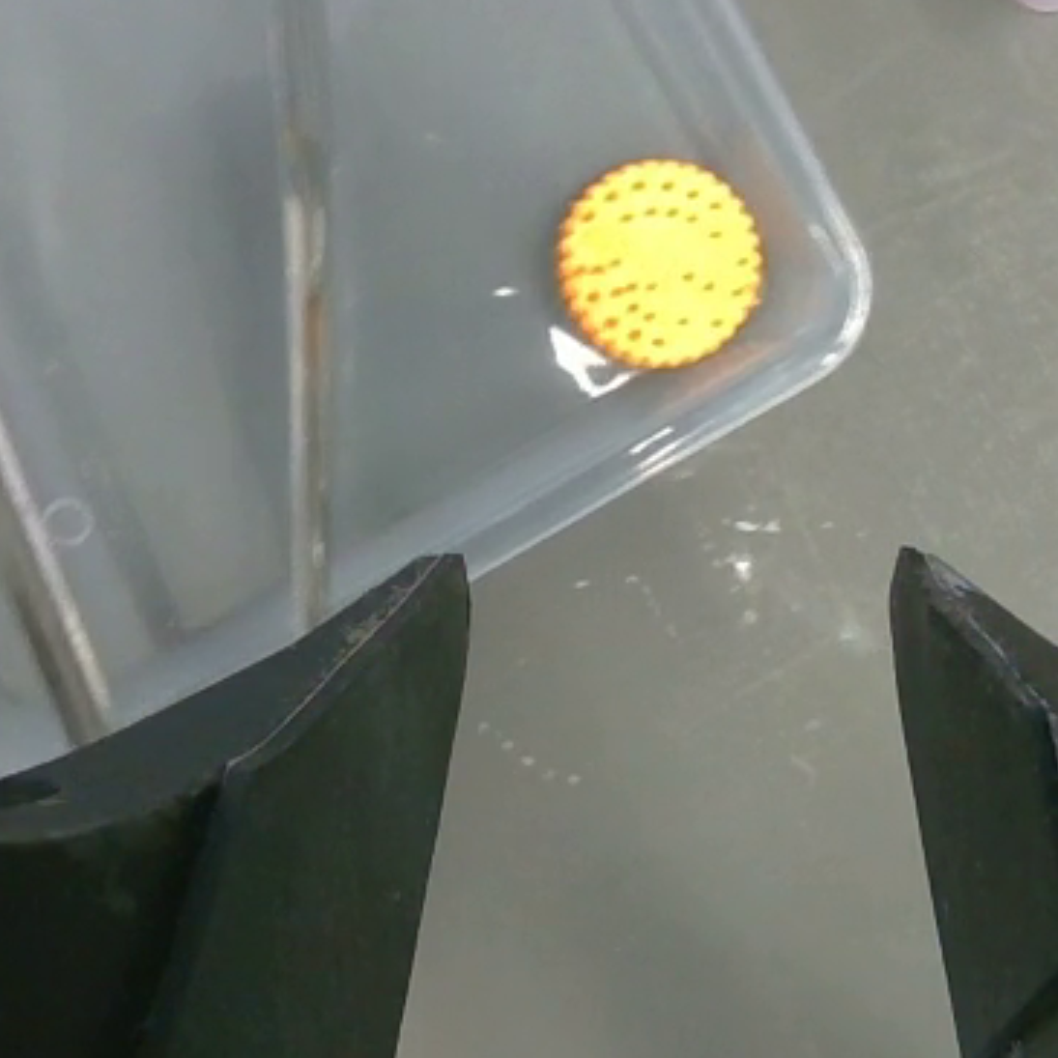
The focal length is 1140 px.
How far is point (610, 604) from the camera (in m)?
0.279
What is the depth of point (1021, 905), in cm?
9.3
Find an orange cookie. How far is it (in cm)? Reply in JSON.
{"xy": [662, 247], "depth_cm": 26.3}
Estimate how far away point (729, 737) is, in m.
0.284
